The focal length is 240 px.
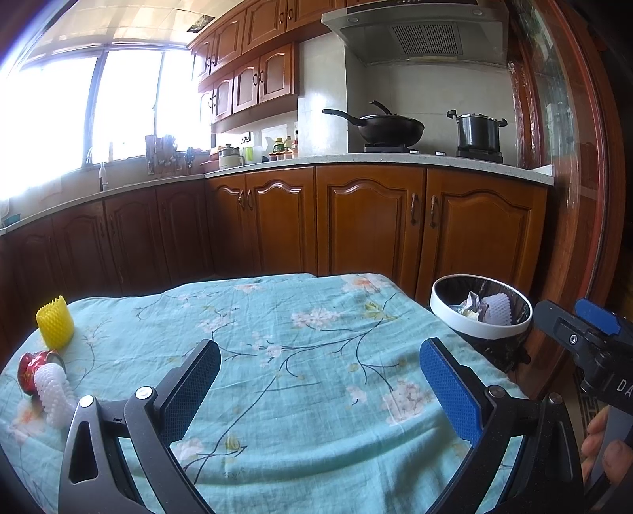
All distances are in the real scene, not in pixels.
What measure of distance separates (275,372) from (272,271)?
1065 mm

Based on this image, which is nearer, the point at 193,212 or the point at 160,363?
the point at 160,363

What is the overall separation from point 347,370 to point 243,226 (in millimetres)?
1219

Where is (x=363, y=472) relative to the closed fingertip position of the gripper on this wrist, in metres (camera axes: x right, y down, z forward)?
(0.034, 0.127, 0.013)

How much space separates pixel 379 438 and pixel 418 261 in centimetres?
77.8

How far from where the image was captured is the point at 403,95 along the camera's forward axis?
3.604 ft

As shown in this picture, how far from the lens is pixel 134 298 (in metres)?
0.425

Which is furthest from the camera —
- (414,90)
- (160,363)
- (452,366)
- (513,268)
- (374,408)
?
(414,90)

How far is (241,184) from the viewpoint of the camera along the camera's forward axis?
1240 mm

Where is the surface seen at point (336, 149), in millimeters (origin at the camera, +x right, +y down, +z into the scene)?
(81, -647, 1198)

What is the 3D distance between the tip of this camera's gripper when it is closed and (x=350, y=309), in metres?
0.274

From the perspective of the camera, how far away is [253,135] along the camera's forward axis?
1797 millimetres

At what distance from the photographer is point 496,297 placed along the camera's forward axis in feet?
1.266

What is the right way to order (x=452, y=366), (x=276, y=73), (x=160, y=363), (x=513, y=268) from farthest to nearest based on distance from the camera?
(x=276, y=73) → (x=513, y=268) → (x=160, y=363) → (x=452, y=366)

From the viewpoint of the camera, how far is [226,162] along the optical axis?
155.8 cm

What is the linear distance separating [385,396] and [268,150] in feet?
6.058

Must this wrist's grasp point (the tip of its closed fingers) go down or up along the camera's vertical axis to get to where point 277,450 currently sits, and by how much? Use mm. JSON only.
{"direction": "down", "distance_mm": 122}

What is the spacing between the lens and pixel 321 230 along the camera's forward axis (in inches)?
41.50

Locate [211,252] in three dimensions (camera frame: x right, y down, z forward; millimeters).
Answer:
(-762, -126, 1591)

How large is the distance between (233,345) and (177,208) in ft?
4.455

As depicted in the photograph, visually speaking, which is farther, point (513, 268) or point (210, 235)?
point (210, 235)

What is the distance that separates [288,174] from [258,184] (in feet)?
0.693

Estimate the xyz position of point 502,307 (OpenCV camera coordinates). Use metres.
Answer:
(0.344, 0.071, 0.367)

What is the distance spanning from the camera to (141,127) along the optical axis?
1.350 metres

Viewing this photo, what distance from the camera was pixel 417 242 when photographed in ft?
2.751

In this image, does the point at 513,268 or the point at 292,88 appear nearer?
the point at 513,268

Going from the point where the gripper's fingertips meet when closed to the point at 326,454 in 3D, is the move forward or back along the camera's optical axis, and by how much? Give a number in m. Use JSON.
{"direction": "forward", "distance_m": 0.033}
